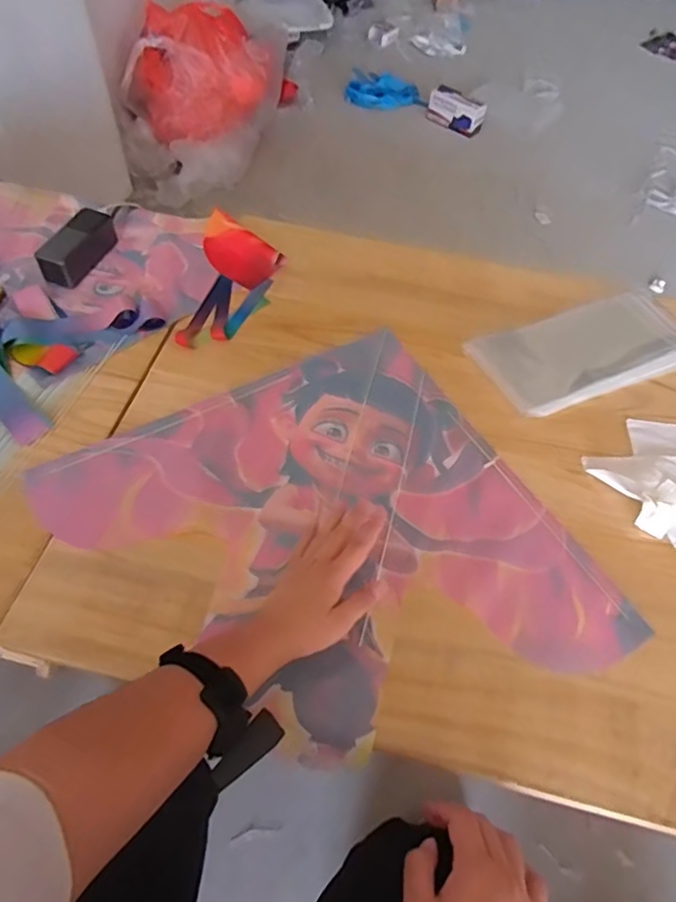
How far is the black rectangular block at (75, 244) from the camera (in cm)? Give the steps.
Endpoints: (111, 215), (45, 281)
True size ≈ 14.8 cm
Size in pixels = √((111 - 45)² + (281 - 215)²) = 93 px
Focal length ≈ 580 px
Distance from the camera = focal length × true size / size in pixels = 580 × 14.8 / 93 = 92.3 cm
